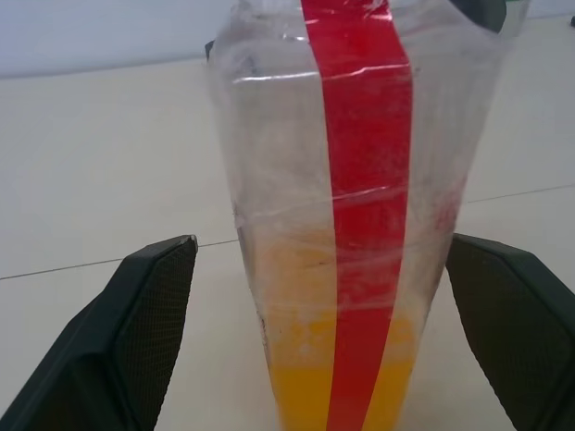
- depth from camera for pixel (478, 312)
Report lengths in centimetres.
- 7.9 cm
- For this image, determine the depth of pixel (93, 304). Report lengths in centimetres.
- 6.5 cm
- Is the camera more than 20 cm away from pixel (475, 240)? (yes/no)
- no
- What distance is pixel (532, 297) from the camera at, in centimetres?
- 6.4 cm
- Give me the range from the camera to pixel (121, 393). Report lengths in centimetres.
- 6.0 cm
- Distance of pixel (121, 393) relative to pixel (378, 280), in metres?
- 0.050 m
